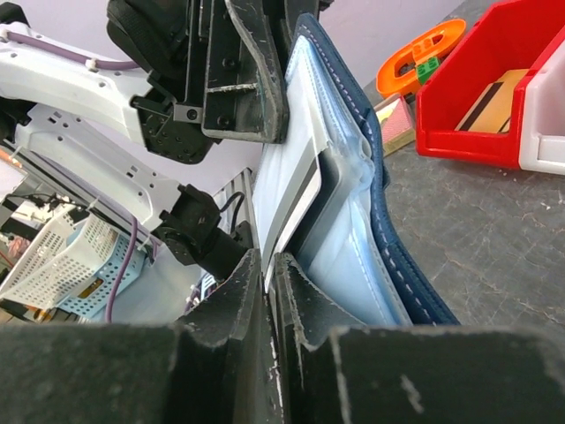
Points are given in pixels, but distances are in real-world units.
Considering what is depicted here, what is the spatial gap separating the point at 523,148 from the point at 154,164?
684 mm

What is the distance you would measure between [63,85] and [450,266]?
0.393 metres

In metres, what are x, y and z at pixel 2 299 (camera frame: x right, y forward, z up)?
(-0.615, 0.812, -0.193)

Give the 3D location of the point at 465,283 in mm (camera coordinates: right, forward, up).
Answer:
(154, 323, -60)

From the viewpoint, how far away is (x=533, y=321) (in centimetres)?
27.0

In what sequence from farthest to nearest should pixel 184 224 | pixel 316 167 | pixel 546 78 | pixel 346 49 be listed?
1. pixel 346 49
2. pixel 184 224
3. pixel 546 78
4. pixel 316 167

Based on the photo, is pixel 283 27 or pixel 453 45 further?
pixel 453 45

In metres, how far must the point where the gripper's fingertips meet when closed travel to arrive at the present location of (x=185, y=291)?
0.543

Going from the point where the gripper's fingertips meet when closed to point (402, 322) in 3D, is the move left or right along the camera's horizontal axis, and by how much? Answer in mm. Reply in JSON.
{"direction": "right", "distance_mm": 36}

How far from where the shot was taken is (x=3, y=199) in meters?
0.760

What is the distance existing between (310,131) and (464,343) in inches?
3.92

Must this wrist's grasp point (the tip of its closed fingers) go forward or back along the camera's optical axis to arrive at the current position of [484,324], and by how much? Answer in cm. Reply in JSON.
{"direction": "forward", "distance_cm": 14.2}

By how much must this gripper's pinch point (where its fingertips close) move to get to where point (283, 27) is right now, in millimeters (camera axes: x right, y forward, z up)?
(6, 32, 105)

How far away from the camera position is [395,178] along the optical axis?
0.473 meters

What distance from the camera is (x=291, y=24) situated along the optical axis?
182mm

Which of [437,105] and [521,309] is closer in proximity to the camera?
[521,309]

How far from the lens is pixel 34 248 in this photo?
3.178 ft

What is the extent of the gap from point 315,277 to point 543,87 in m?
0.288

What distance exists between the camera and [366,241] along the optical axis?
4.12 inches

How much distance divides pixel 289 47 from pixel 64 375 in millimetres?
169

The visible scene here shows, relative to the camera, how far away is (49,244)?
1.016 m

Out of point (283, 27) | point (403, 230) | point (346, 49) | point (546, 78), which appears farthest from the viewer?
point (346, 49)

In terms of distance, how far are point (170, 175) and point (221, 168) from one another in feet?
0.362

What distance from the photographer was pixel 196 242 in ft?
1.646

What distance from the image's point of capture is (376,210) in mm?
106

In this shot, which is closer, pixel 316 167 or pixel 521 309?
pixel 316 167

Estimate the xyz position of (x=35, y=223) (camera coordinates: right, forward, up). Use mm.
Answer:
(-832, 1254, -40)
